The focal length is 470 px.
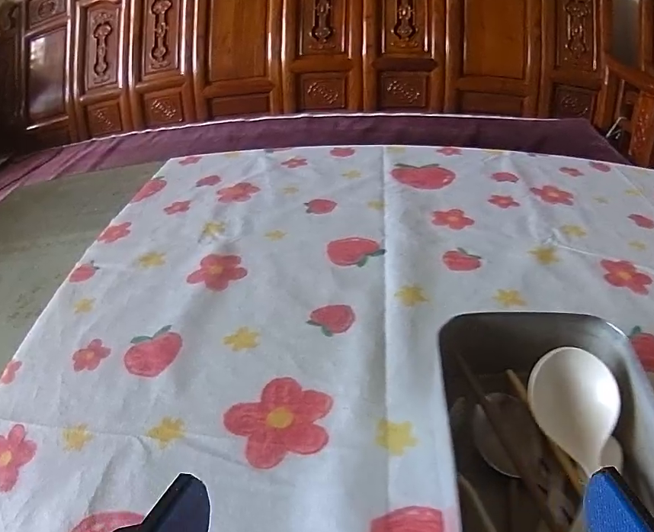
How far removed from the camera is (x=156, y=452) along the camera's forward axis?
0.27 meters

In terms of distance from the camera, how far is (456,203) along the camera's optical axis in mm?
512

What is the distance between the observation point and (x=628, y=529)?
0.236 feet

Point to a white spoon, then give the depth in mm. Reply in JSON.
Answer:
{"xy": [578, 404], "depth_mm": 229}

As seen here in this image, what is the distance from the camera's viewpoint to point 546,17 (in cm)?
108.3

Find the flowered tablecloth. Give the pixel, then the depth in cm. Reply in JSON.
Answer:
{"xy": [285, 282], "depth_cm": 40.5}

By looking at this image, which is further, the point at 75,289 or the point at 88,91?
the point at 88,91

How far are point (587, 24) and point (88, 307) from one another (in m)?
1.37

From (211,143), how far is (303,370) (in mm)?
910

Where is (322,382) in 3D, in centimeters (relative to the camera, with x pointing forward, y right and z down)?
(30.6, -0.4, 7.7)

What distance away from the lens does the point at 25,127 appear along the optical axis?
138.9 cm

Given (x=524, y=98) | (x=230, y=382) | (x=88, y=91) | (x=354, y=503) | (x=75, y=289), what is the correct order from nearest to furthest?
(x=354, y=503)
(x=230, y=382)
(x=75, y=289)
(x=524, y=98)
(x=88, y=91)

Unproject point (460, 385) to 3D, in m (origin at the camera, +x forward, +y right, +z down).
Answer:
(0.265, 0.079, 0.071)

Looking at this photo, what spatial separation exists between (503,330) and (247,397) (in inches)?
6.76

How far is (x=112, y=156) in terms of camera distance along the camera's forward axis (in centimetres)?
114.0

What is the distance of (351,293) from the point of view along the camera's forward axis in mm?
385

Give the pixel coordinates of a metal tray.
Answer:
(450, 350)

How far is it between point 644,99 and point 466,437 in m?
1.05

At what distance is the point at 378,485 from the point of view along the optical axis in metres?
0.24

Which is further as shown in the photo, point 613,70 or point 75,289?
point 613,70
